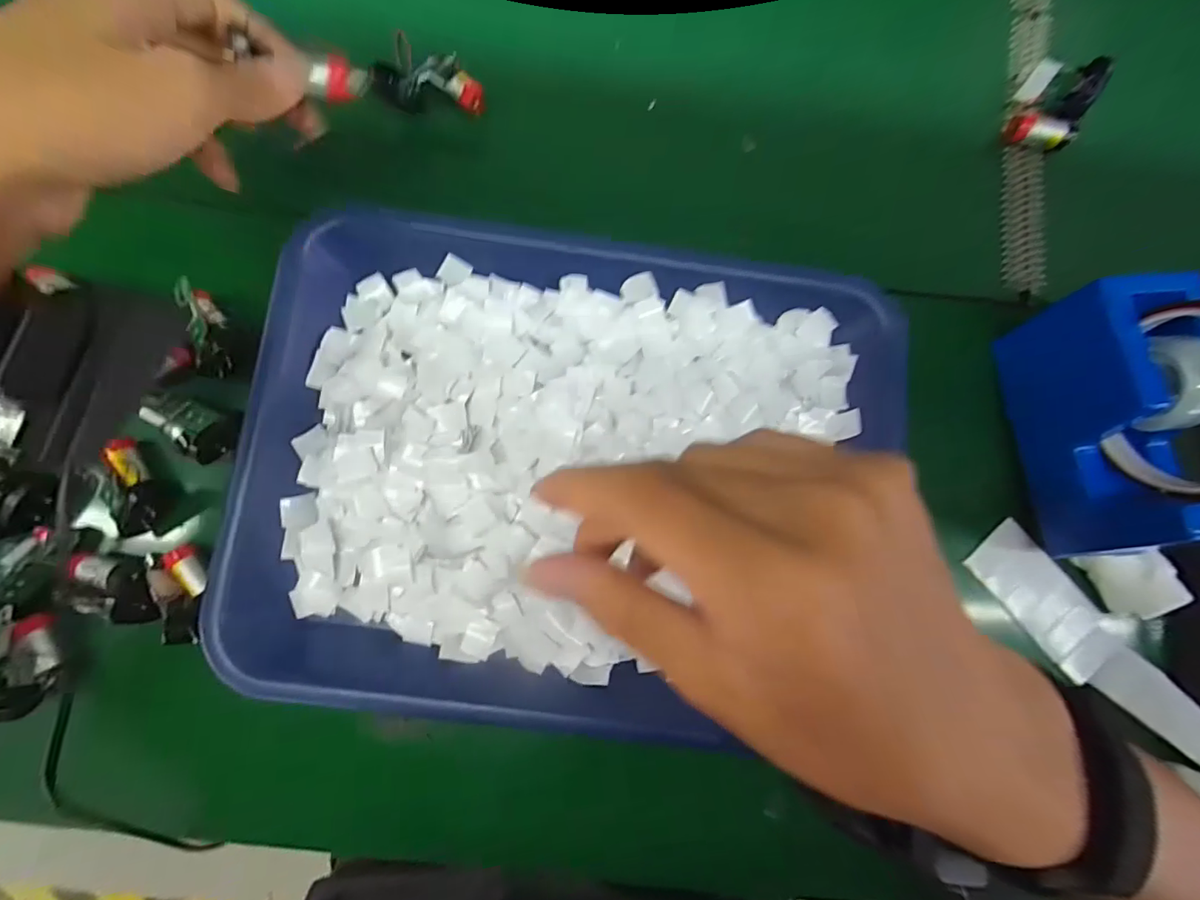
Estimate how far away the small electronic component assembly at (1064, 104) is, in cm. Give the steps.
Endpoints: (1104, 55), (1046, 153)
Physical size ≈ 7.2 cm
Size in pixels = √((1104 − 1046)² + (153 − 55)²) = 114 px
Focal length ≈ 520 px
Depth = focal length × physical size / size in pixels = 520 × 7.2 / 114 = 32.8 cm
